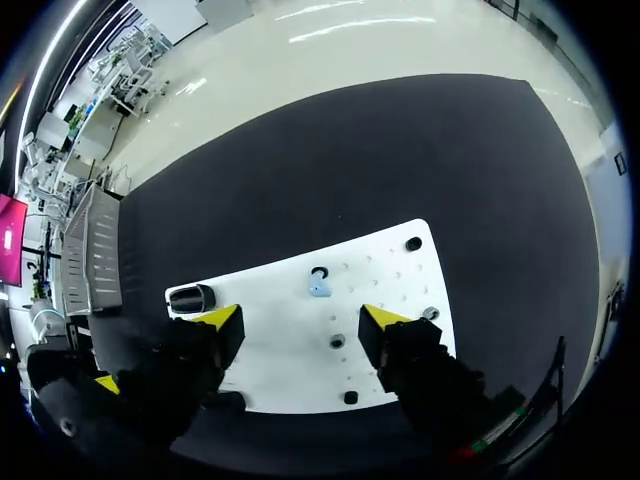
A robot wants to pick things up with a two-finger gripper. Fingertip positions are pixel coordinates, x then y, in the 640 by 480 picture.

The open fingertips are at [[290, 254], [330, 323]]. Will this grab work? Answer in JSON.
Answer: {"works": false, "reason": "slips"}

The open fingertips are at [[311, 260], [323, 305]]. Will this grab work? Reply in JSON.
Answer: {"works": true}

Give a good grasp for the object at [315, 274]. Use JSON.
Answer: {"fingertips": [[302, 285], [343, 277]]}

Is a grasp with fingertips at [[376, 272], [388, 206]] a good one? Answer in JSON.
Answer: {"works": false, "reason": "misses"}

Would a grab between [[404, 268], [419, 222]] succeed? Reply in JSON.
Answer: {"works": true}

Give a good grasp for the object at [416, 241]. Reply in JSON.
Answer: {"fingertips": [[409, 265], [413, 225]]}

